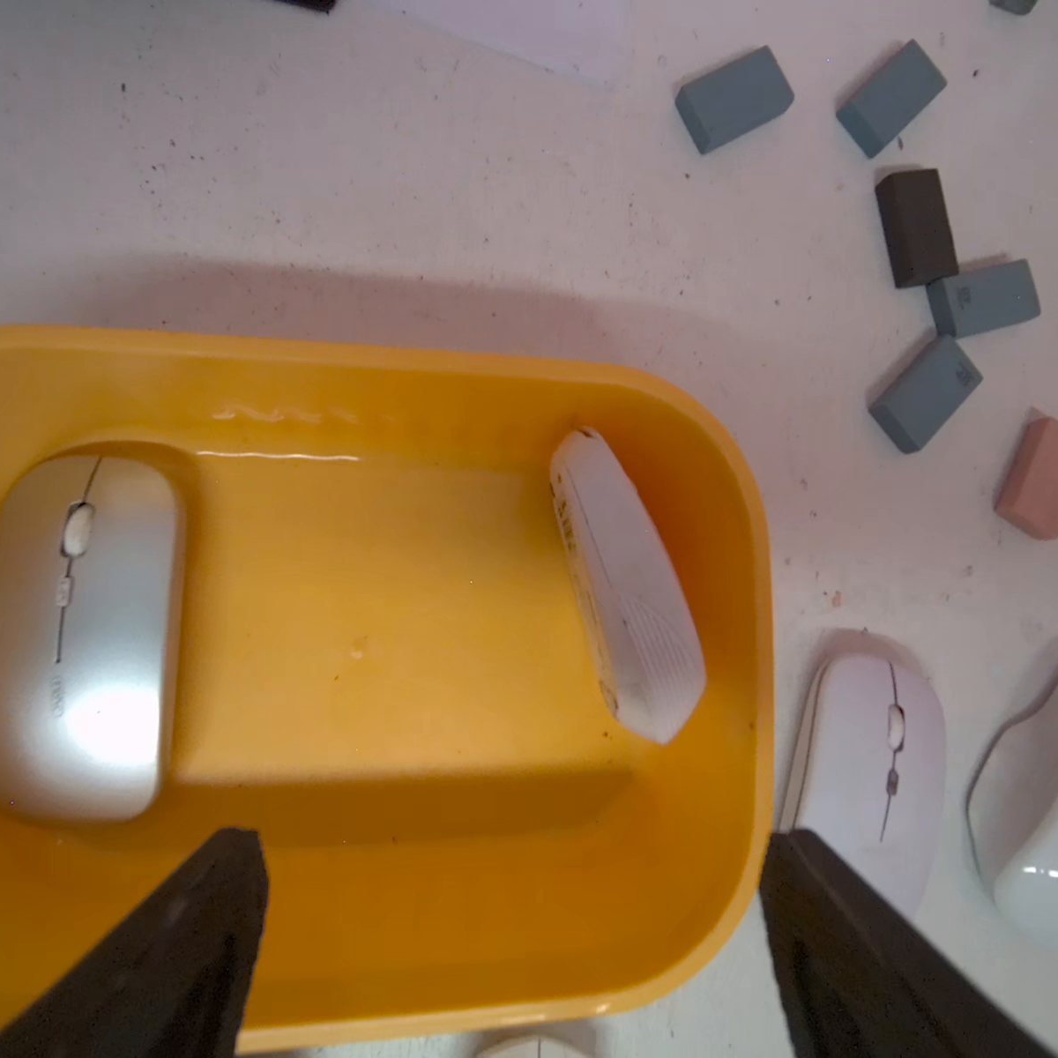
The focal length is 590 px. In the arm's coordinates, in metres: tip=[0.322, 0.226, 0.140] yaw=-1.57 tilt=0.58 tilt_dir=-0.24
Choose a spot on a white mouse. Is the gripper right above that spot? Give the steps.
White mouse: at (628, 585)
Spot straight below the gripper: (480, 708)
Gap right in the picture ~ 0.039 m
Gap up in the picture ~ 0.044 m
Picture right, in the arm's axes = (cos(yaw), sin(yaw)) = (cos(-1.57), sin(-1.57)) = (0.001, -1.000)
Picture up, in the arm's axes = (-sin(yaw), cos(yaw)) = (1.000, 0.001)
Move = gap right * picture right + gap up * picture up = 0.039 * (0.001, -1.000) + 0.044 * (1.000, 0.001) = (0.044, -0.039) m
New position = tip + move = (0.322, 0.226) + (0.044, -0.039) = (0.366, 0.187) m
Length of the move = sqrt(0.044**2 + (-0.039)**2) = 0.059 m
Lined up (within 0.02 m)? 0.059 >= 0.02, so no
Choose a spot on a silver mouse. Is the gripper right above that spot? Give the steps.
Silver mouse: at (74, 632)
Spot straight below the gripper: (480, 708)
Gap right in the picture ~ -0.127 m
Gap up in the picture ~ 0.028 m
Picture right, in the arm's axes = (cos(yaw), sin(yaw)) = (cos(-1.57), sin(-1.57)) = (0.001, -1.000)
Picture up, in the arm's axes = (-sin(yaw), cos(yaw)) = (1.000, 0.001)
Move = gap right * picture right + gap up * picture up = -0.127 * (0.001, -1.000) + 0.028 * (1.000, 0.001) = (0.028, 0.127) m
New position = tip + move = (0.322, 0.226) + (0.028, 0.127) = (0.350, 0.353) m
Length of the move = sqrt(0.028**2 + 0.127**2) = 0.130 m
Lined up (within 0.02 m)? 0.130 >= 0.02, so no
